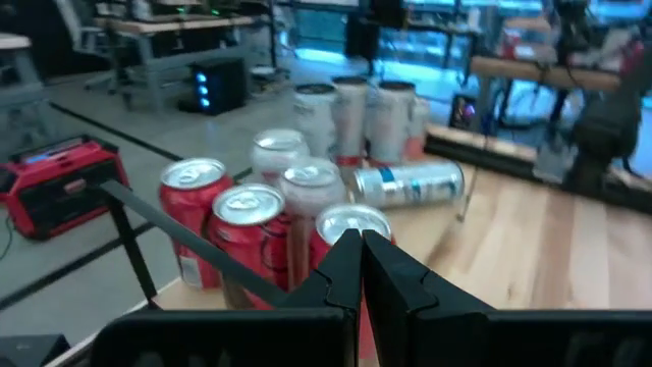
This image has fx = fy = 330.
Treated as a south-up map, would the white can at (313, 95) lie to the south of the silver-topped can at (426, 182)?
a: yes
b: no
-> a: yes
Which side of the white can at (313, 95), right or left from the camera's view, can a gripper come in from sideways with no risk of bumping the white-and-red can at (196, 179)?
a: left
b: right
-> b: right
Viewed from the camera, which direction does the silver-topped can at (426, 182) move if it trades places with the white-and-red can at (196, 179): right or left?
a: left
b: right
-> a: left
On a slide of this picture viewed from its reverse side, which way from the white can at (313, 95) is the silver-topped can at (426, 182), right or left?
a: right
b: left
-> b: left
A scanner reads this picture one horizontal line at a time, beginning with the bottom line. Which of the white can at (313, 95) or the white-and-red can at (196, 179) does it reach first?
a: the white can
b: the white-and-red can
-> b: the white-and-red can
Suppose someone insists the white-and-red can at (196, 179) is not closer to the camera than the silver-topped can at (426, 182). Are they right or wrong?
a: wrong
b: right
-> a: wrong
